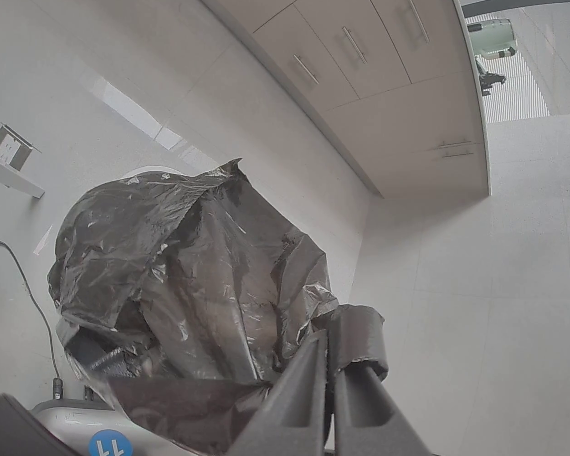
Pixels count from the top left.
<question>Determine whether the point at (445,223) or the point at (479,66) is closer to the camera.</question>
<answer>the point at (479,66)</answer>
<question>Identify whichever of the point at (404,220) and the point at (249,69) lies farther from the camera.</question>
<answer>The point at (404,220) is further.</answer>
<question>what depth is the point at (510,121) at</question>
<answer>I'd estimate 1002 millimetres.</answer>
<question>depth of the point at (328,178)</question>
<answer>Looks like 1251 millimetres.</answer>
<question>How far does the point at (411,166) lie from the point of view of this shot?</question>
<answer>Roughly 1089 millimetres from the viewpoint.</answer>
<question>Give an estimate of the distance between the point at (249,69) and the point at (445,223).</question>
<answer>Just about 1267 millimetres.</answer>
